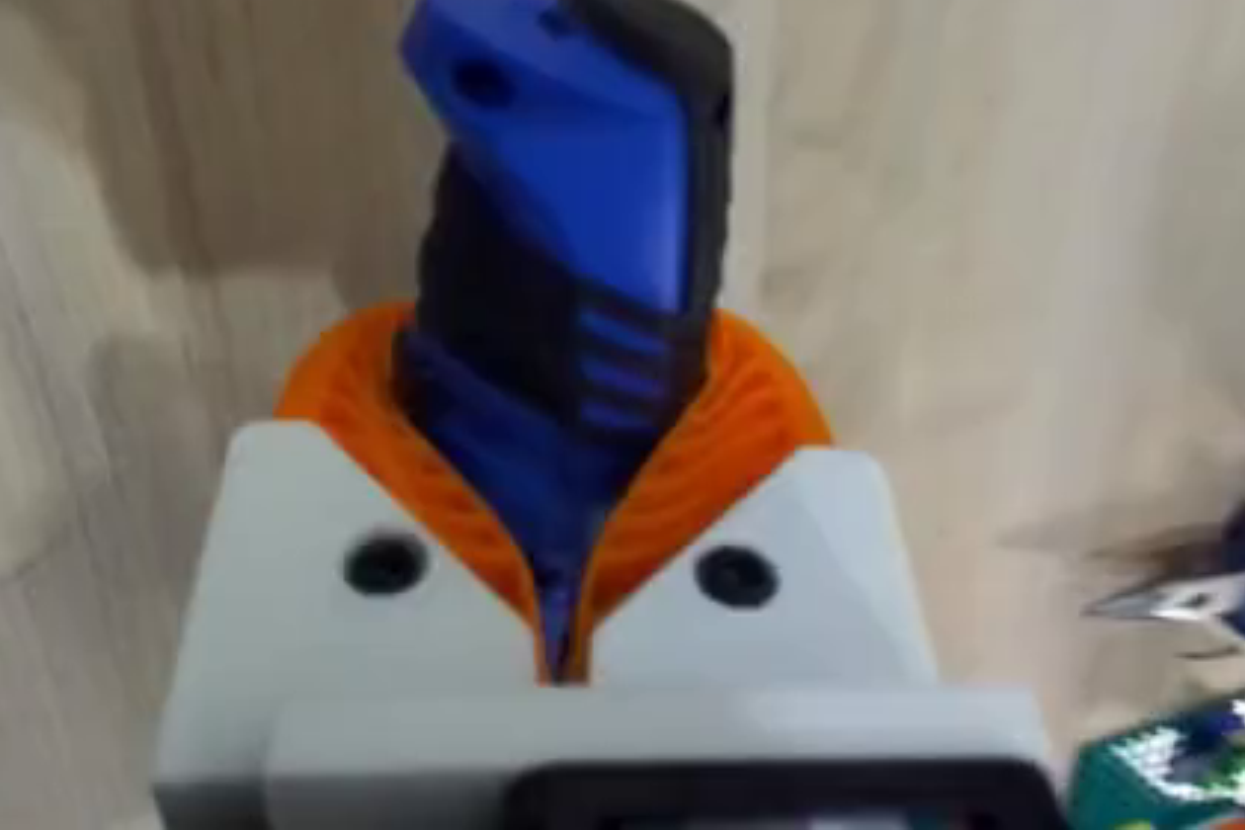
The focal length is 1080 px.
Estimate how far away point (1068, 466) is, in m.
0.340
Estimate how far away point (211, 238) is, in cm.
22.4
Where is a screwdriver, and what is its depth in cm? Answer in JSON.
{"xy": [570, 208], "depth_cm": 15.3}
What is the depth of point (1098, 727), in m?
0.403
